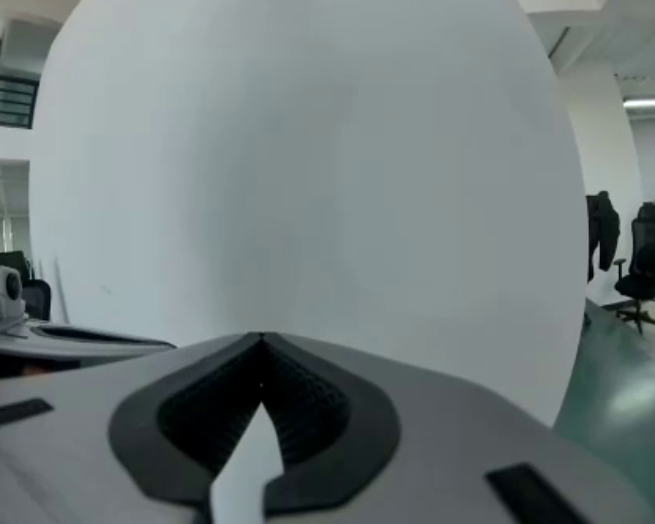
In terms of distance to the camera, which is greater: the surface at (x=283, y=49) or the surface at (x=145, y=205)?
surface at (x=145, y=205)
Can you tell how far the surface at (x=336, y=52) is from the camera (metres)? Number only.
0.189
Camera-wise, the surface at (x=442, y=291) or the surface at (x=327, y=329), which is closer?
surface at (x=442, y=291)
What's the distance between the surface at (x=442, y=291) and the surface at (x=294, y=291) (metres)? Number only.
0.146
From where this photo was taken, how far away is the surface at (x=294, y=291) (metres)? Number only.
0.262
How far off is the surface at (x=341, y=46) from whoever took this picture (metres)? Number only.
0.186
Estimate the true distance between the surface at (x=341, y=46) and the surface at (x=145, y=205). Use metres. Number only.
0.401
